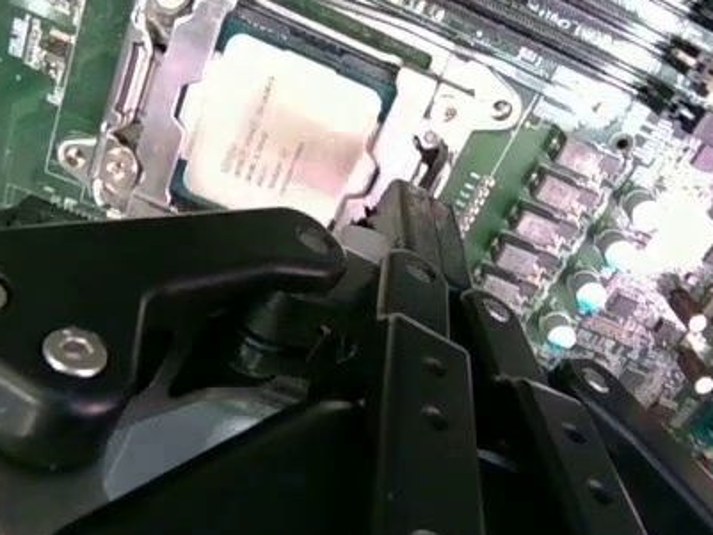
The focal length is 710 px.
* **the surface at [159, 354] → the surface at [137, 93] length:** 9.3 cm.
* **closest between the surface at [159, 354] and the surface at [528, 322]:** The surface at [159, 354].
* **estimated 3D distance, the surface at [616, 322] to the surface at [121, 247]:** 15.4 cm.
* **the surface at [121, 247] distance to camera:** 9.1 cm.
* **the surface at [614, 395] or the surface at [544, 25] nearer camera:** The surface at [614, 395].
* **depth reading for the surface at [137, 93]:** 17.0 cm.
* **the surface at [616, 322] distance from lens:** 20.2 cm.
